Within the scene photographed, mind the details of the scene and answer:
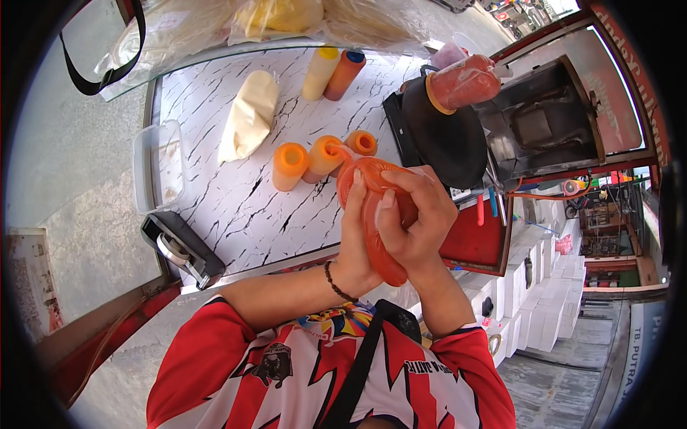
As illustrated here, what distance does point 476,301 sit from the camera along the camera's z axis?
1713 millimetres

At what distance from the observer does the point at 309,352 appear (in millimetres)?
231

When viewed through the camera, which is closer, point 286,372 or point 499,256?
point 286,372

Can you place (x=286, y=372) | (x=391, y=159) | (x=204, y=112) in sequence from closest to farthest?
(x=286, y=372) < (x=204, y=112) < (x=391, y=159)

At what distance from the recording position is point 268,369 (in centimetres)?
18.3

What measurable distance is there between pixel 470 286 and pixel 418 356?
2148 millimetres

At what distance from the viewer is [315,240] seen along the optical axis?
1.719 ft

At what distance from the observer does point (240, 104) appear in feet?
1.390

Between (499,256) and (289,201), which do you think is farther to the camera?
(499,256)

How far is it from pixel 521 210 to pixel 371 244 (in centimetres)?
441.1

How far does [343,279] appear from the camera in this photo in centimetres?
25.0

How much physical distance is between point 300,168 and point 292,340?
0.256 metres

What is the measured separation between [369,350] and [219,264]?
365mm

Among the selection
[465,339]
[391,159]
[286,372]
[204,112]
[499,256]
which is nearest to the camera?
[286,372]

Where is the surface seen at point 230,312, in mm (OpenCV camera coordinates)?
(-156, 134, 259)

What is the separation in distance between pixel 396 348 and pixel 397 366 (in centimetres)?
4.4

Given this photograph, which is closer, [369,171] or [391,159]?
[369,171]

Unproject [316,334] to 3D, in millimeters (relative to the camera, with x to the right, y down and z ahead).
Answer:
(-39, 185, 311)

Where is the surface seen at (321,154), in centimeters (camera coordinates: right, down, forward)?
(-3.3, -10.5, 35.7)

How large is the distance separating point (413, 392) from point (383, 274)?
0.501 feet

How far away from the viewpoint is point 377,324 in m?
0.379

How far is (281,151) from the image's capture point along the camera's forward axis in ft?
1.086

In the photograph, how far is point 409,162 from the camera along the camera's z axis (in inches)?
22.87
